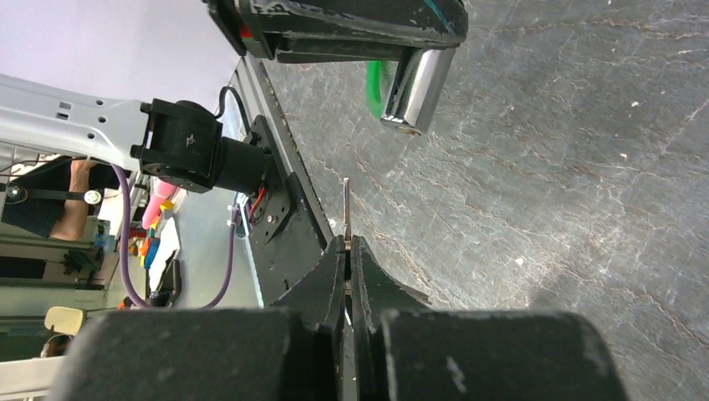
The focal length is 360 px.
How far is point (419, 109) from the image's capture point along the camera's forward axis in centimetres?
15.0

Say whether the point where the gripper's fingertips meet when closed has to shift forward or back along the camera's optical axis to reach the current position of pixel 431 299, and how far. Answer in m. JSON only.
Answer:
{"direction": "forward", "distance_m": 0.093}

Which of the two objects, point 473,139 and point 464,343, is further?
point 473,139

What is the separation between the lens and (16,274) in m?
4.913

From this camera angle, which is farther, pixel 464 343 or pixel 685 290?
pixel 685 290

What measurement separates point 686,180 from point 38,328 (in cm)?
634.2

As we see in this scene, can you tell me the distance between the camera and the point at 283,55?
166mm

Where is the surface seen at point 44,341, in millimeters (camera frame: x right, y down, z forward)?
(-3887, 1760, 4516)

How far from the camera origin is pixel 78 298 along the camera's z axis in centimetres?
513.5

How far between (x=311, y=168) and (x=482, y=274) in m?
0.232

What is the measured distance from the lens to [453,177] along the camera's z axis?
24.9 cm

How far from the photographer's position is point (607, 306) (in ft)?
0.549

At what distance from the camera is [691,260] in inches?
5.86

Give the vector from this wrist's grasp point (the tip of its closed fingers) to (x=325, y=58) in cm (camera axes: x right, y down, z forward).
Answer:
(-1.2, -8.4, 1.9)

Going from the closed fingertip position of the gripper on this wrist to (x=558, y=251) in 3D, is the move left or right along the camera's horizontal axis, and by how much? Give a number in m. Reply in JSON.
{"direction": "right", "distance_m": 0.109}

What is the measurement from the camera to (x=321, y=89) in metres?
0.414

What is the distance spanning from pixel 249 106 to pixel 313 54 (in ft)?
1.481

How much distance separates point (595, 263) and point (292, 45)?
17.5 cm

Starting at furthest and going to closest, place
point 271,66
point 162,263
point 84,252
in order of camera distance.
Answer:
point 84,252 → point 162,263 → point 271,66

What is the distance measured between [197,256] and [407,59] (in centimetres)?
57.4

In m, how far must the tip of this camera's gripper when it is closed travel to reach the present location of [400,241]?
0.131

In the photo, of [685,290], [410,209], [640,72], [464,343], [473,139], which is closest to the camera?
[464,343]

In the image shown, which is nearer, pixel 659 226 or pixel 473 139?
pixel 659 226

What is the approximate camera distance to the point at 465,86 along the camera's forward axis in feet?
0.841

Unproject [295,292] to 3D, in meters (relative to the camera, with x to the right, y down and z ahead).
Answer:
(-0.014, 0.022, 0.087)

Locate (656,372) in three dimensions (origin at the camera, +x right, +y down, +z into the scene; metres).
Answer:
(0.127, 0.071, 0.150)
